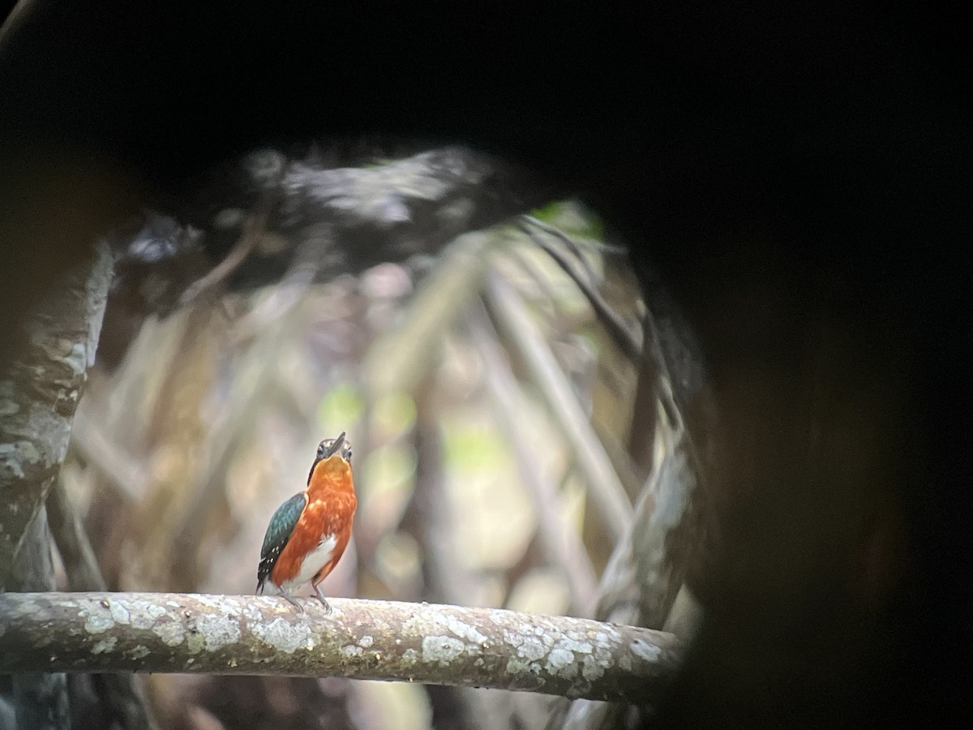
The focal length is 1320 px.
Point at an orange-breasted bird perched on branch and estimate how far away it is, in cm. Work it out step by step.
Location: (311, 525)
Edge pixels: (280, 593), (349, 443)
Apparent size = sqrt((349 - 280)**2 + (593 - 443)**2) = 165 px
Physical size ~ 9.8 cm
Depth = focal length * physical size / apparent size = 1320 * 9.8 / 165 = 78.4 cm
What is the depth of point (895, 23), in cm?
74.9
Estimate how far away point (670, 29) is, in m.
0.78
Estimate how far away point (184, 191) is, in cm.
80.3
